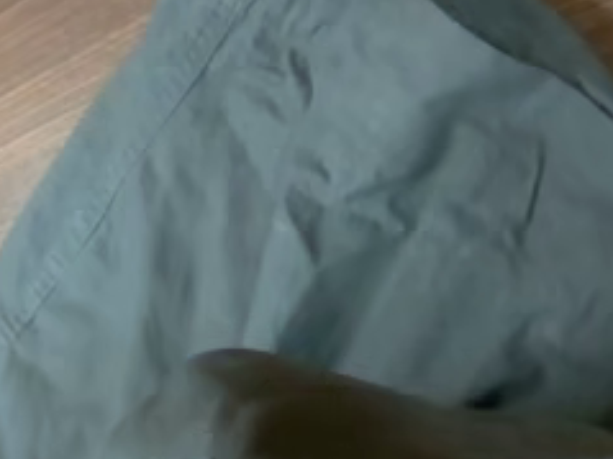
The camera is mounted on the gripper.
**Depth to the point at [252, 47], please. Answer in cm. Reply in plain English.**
35 centimetres or so.

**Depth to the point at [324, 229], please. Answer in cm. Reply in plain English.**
32 centimetres or so.

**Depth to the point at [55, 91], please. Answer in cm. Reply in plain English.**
41 centimetres or so.

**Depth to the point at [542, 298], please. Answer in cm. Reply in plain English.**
28 centimetres or so.

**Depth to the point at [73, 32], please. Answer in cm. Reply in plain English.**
40 centimetres or so.

